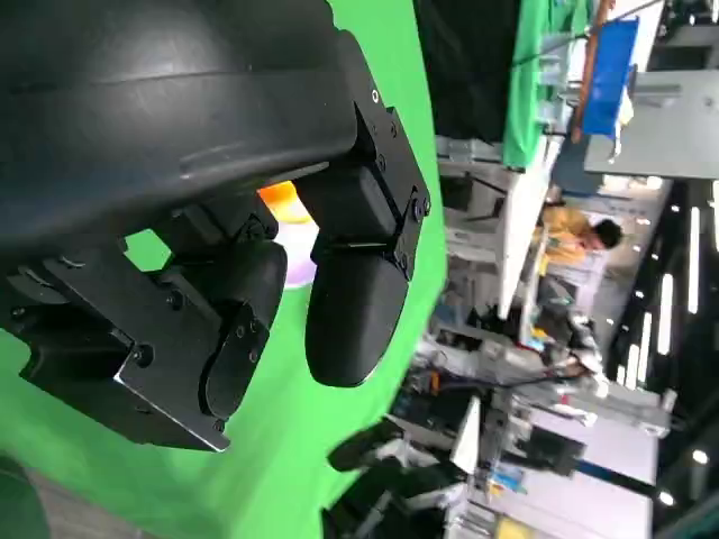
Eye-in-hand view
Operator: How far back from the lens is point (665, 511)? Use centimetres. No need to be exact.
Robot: 331 centimetres
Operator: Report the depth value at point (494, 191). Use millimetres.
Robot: 3130 millimetres
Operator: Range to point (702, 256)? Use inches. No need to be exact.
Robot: 163 inches
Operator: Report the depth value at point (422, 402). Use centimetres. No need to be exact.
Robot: 254 centimetres
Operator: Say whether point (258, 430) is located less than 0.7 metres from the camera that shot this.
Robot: yes
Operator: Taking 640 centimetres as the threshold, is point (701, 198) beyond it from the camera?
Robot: no
